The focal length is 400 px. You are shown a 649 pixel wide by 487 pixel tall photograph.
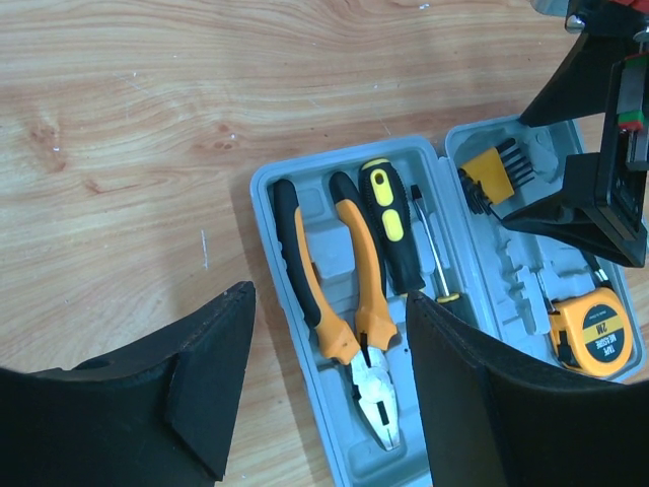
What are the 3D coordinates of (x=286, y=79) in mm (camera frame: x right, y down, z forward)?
(-28, -106, 251)

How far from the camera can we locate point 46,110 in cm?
20.6

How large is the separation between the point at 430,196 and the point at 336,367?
4.73 inches

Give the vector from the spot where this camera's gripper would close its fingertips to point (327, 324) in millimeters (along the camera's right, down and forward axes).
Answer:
(-1, 23, 66)

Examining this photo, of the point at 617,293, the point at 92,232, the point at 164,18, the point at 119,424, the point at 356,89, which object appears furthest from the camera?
the point at 617,293

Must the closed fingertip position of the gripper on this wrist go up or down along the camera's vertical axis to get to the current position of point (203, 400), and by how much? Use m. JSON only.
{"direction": "down", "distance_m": 0.017}

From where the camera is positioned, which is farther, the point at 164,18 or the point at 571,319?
the point at 571,319

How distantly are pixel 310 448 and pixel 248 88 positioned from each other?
0.219m

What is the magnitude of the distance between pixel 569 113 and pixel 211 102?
22.6cm

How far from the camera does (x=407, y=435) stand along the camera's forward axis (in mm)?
237

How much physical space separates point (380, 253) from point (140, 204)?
0.451ft

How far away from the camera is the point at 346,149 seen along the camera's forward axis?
0.757 feet

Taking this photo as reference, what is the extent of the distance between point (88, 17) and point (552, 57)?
33.9 cm

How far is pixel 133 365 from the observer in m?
0.073

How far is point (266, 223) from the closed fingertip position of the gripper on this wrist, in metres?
0.080

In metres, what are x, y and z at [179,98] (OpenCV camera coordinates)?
(-0.088, -0.086, 0.229)

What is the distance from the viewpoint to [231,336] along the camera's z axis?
0.385 feet

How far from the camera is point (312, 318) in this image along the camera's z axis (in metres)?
0.214

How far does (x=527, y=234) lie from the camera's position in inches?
10.98

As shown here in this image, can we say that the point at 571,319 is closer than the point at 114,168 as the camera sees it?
No

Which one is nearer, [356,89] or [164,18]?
[164,18]

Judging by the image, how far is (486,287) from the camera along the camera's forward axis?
9.95 inches

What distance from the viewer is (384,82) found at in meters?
0.273

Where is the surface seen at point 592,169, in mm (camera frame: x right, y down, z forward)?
(104, -31, 155)

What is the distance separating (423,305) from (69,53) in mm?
229

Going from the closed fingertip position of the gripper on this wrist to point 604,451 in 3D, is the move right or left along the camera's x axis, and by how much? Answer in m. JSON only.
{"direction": "right", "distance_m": 0.033}

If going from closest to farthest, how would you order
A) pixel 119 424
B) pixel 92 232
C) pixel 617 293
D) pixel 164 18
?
1. pixel 119 424
2. pixel 92 232
3. pixel 164 18
4. pixel 617 293
